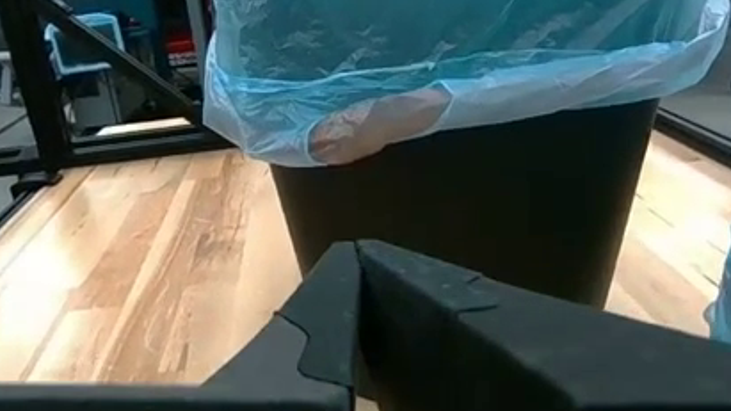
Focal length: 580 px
How far off is the surface at (399, 27) from whoever took this picture? Roughly is fine.
=> 8 inches
How far off is the surface at (2, 346) from whoever took this picture? Roughly is fine.
=> 15 inches
How far off is the surface at (18, 282) from whoever took this picture? Roughly is fine.
=> 19 inches
How far off is the surface at (714, 0) from whoever took this picture? Roughly is fine.
=> 9 inches
How far off is the surface at (144, 86) from whoever took this picture? Roughly is fine.
=> 27 inches
How far off is the surface at (319, 9) from whoever took this picture? Roughly is fine.
=> 8 inches
Please compute the straight-line distance between the surface at (714, 0) and the surface at (2, 346). Roughly is fine.
=> 18 inches
please estimate depth for the surface at (16, 308)
Roughly is fine.
=> 17 inches
